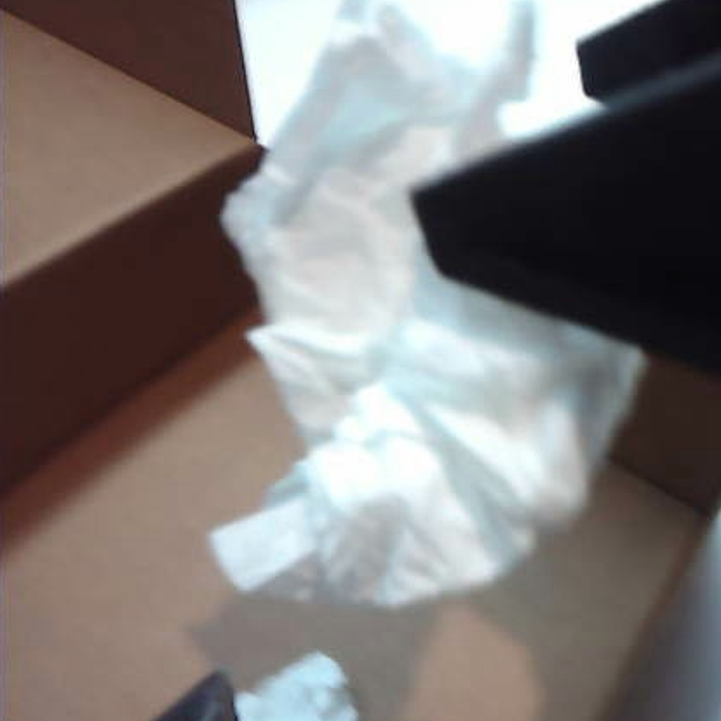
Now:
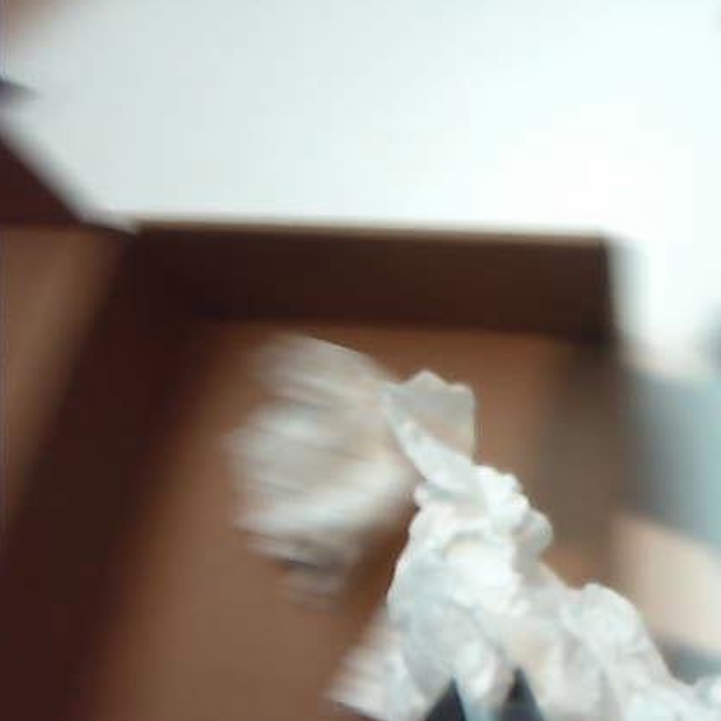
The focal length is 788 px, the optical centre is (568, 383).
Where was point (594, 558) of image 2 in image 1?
[683, 717]
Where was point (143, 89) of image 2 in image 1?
hidden
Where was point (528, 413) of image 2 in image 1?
[606, 528]
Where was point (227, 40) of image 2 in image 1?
[296, 84]
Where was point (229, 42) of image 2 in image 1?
[298, 86]
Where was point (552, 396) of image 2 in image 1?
[635, 513]
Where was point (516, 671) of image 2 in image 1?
moved
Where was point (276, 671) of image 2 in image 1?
out of view
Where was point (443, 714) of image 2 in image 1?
on the gripper
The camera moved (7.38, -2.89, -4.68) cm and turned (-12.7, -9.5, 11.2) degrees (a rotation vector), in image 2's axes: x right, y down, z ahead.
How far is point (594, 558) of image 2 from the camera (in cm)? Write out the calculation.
In image 1: (683, 717)
Lens distortion: small
Corrected for the turn = (683, 717) rotated by (12.7, 9.5, -11.2) degrees = (855, 496)
Parallax in x = 855 - 594 = 261 px
Pixels from centre = 855 - 568 = 287 px
Depth = (focal length * move right - pixels from centre * move ahead) / parallax = (788 * 7.38 - 287 * (-4.68)) / 261 = (5815.44 - (-1343.16)) / 261 = 7158.6 / 261 = 27.4 cm
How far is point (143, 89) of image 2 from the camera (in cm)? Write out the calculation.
In image 1: hidden, so can't triangulate
Depth: about 40.4 cm
